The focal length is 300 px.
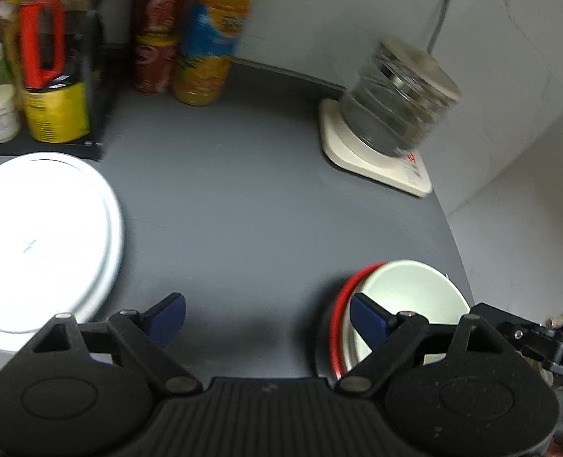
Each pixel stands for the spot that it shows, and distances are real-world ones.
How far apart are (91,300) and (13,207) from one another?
14.4 centimetres

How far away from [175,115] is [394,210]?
0.369 meters

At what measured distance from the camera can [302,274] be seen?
35.5 centimetres

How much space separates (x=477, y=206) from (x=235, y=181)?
0.997 meters

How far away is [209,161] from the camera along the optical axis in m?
0.376

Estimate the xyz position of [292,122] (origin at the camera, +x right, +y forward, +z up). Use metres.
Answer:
(0.018, 0.474, 0.171)

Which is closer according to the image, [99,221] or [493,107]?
[99,221]

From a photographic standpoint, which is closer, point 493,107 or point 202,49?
point 202,49

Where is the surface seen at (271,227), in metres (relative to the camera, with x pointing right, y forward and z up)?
(-0.012, 0.367, 0.002)

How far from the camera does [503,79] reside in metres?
0.502

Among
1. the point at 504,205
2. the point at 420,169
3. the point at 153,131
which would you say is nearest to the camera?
the point at 153,131

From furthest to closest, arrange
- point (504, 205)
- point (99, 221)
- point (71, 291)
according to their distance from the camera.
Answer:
point (504, 205) > point (99, 221) > point (71, 291)

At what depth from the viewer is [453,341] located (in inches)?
2.96

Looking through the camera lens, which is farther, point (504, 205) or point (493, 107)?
point (504, 205)

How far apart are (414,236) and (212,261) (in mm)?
332

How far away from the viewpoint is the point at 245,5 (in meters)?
0.298

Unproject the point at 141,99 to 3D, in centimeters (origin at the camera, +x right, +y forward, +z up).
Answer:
(-20.0, 37.6, 18.5)

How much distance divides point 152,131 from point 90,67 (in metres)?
0.147

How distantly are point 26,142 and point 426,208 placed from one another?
642 millimetres

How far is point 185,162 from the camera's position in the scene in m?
0.361

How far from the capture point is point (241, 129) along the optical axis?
0.423 metres

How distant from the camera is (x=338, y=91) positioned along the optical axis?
1.770 feet

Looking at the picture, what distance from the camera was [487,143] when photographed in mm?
728
